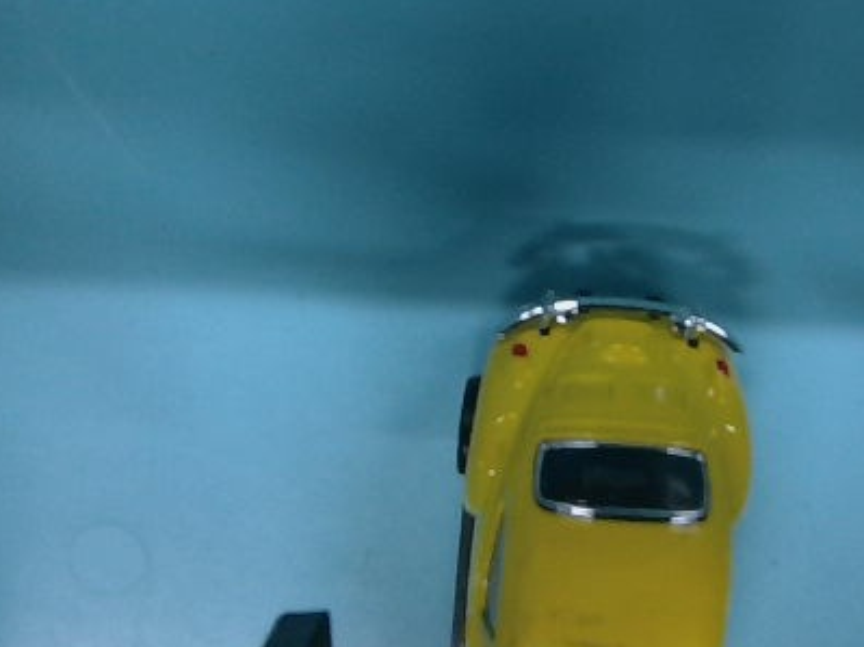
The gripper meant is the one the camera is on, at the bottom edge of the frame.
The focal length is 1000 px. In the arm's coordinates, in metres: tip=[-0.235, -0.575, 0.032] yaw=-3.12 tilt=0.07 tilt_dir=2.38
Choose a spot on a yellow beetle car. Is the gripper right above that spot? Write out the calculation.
Yellow beetle car: pixel (594, 596)
Spot straight below the gripper: (620, 639)
Offset right in the image ≈ -0.006 m
Offset up in the image ≈ 0.017 m
Image right, in the arm's axes = (cos(yaw), sin(yaw)) = (cos(-3.12), sin(-3.12)) = (-1.000, -0.022)
Image up, in the arm's axes = (-sin(yaw), cos(yaw)) = (0.022, -1.000)
Move = offset right * image right + offset up * image up = -0.006 * (-1.000, -0.022) + 0.017 * (0.022, -1.000) = (0.006, -0.017) m
Goal = tip + move = (-0.235, -0.575) + (0.006, -0.017) = (-0.229, -0.592) m
Length of the move = sqrt(0.006^2 + (-0.017)^2) = 0.018 m
Lined up (within 0.02 m)? 0.018 < 0.02, so yes
